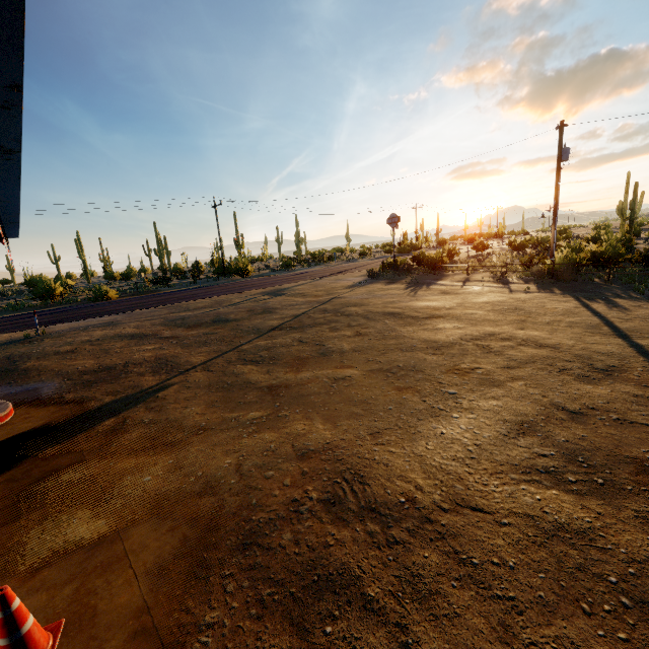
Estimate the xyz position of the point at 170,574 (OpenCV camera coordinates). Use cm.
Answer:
(-153, 249, 323)

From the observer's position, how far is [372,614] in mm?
2736

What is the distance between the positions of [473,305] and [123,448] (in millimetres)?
12862

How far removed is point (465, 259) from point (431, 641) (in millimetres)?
33102

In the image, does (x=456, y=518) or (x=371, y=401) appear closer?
(x=456, y=518)

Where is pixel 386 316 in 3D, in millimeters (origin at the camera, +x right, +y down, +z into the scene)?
(2447, -298, 12734)

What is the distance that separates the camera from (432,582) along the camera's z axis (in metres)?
2.93

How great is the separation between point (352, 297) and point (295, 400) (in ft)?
35.8

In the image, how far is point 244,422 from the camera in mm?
6090

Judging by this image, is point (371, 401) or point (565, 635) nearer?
point (565, 635)

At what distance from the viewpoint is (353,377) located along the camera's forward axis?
7.63 m

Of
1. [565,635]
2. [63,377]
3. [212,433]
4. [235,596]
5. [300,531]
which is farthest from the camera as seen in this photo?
[63,377]

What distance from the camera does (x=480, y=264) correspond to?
2716 cm

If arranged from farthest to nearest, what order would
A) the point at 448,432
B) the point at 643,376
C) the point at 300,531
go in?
the point at 643,376, the point at 448,432, the point at 300,531

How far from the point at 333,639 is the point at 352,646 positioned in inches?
6.4

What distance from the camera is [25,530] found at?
3.97 meters

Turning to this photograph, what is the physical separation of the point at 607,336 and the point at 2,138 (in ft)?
39.6

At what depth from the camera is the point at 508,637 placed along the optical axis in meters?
2.49

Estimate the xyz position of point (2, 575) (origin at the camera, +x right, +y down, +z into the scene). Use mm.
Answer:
(-3364, 2622, 3391)

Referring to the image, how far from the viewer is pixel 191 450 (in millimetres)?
5332

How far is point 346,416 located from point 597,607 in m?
3.87

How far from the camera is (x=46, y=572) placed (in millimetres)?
3387

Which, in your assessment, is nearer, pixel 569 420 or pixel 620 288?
pixel 569 420
